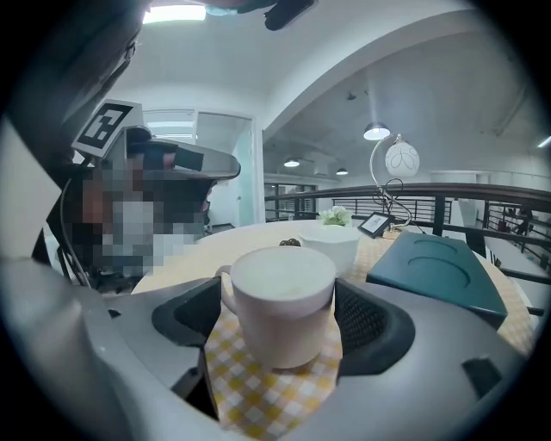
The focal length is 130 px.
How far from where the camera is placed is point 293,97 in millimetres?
1421

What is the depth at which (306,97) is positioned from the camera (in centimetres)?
124.7

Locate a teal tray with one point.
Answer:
[440, 270]

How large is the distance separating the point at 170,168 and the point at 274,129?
99.16 inches

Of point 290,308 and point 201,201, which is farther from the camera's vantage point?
point 201,201

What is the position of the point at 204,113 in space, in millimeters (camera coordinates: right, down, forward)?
(-1075, -1621, 1560)

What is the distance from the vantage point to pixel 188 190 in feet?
0.484

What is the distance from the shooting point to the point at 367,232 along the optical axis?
457 mm

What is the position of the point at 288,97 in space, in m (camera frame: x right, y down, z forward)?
(0.223, -1.773, 1.519)

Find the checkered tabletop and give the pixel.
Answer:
[258, 384]

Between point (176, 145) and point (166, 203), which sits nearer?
point (176, 145)

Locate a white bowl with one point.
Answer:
[331, 246]

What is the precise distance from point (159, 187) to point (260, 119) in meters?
2.408

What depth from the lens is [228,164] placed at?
0.506 ft

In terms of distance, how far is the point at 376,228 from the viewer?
1.387 feet

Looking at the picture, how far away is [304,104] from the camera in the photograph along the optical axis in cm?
137.8

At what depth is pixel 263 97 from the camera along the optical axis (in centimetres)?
181.2

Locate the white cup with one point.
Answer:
(279, 297)

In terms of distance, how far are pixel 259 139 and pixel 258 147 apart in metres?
0.141

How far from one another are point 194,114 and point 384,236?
2539 mm

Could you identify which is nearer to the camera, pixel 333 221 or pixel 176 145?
pixel 176 145
